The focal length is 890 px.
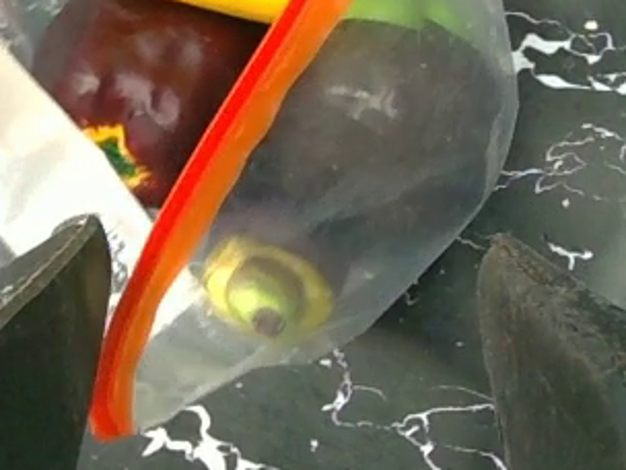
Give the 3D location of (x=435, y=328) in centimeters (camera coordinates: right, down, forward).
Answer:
(4.8, 3.6, 35.5)

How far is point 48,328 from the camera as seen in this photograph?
0.119 meters

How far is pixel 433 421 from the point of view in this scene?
351 mm

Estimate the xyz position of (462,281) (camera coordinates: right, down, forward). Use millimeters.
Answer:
(58, 17, 354)

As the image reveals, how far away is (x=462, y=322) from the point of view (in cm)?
35.2

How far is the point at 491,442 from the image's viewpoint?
1.125ft

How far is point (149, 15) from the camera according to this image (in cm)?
21.3

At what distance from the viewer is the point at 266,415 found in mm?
371

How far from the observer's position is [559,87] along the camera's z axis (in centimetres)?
35.1

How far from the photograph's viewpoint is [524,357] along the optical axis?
4.63 inches

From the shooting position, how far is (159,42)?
0.212 metres

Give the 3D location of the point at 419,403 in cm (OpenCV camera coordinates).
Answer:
(4.1, 6.4, 35.3)
